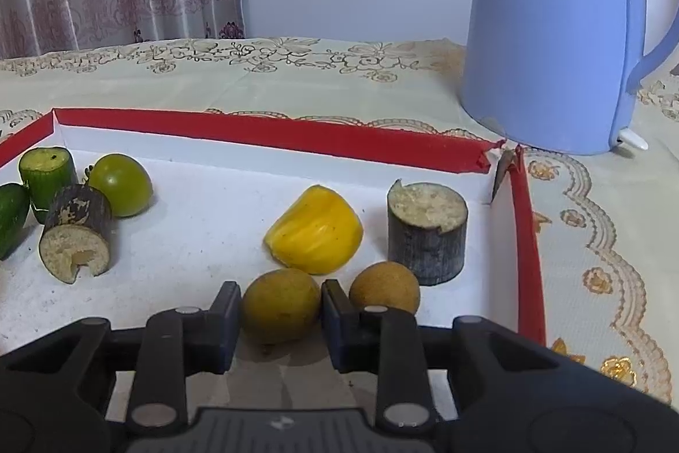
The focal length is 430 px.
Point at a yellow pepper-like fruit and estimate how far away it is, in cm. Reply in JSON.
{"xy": [314, 238], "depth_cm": 17.4}
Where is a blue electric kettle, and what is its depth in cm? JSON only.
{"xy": [555, 66], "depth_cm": 24.3}
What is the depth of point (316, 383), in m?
0.141
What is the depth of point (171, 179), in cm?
25.7
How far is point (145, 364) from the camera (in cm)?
7.2
